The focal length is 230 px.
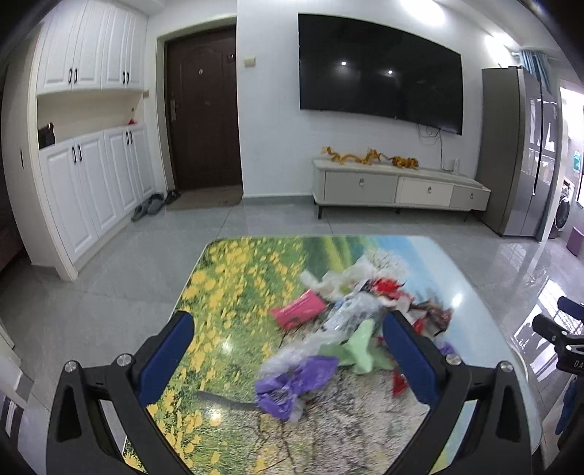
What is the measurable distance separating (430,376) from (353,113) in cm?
188.2

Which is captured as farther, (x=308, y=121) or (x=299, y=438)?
(x=308, y=121)

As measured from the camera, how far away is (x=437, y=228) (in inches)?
61.99

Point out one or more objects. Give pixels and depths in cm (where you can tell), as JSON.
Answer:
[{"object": "dark door", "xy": [202, 128], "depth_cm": 208.1}, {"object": "flower-print table", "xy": [218, 292], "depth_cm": 37.6}, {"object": "fridge", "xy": [522, 153]}, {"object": "TV cabinet", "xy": [398, 186], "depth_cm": 155.0}, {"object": "pink packet", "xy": [297, 314], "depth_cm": 30.1}]

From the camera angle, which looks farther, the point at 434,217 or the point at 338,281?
the point at 434,217

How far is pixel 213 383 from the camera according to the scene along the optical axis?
0.232 meters

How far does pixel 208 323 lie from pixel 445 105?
7.508ft

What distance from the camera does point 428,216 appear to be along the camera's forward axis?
69.80 inches

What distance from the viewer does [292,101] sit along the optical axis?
1473 mm

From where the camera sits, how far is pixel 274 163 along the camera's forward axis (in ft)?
5.761

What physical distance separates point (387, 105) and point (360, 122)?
10.95 inches

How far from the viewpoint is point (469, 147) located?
1567mm

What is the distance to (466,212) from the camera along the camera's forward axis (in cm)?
179.6

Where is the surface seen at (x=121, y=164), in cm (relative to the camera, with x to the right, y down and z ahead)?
(-153.0, -75.1, 153.0)

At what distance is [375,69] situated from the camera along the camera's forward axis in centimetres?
124.1

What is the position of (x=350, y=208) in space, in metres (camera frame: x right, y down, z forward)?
(0.525, -0.328, 1.856)

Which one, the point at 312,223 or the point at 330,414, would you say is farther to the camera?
the point at 312,223

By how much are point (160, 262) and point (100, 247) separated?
0.750 metres
